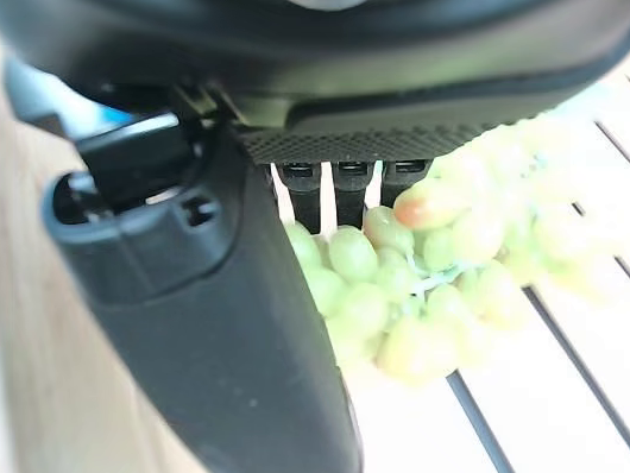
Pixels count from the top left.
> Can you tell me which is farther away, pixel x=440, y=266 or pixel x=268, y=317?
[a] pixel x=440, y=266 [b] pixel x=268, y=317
a
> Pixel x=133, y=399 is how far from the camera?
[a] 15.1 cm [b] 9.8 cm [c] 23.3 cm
a
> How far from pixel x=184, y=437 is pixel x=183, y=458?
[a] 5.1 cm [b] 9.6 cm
b
